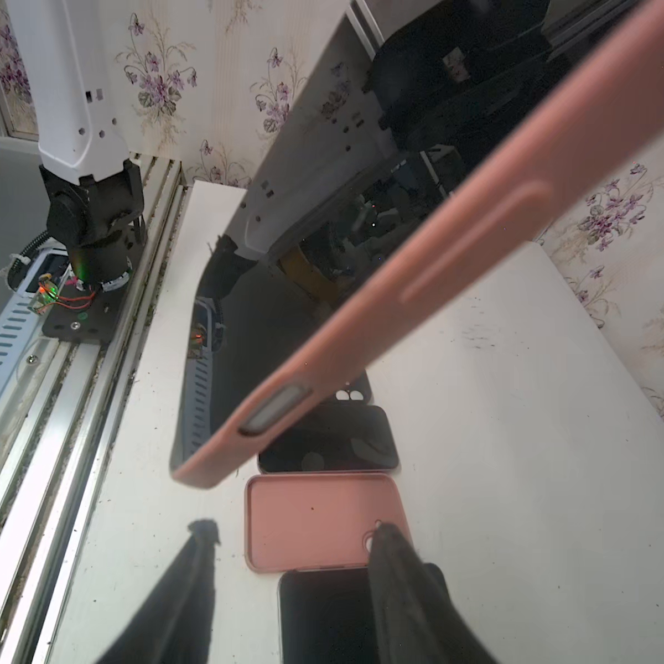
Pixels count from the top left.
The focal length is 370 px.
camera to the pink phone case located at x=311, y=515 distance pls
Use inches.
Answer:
about 13.5 inches
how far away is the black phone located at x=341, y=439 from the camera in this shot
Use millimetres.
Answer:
about 392 millimetres
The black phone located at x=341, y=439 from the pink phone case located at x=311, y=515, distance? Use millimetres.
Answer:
about 79 millimetres
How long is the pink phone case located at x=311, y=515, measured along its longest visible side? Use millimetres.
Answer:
about 152 millimetres
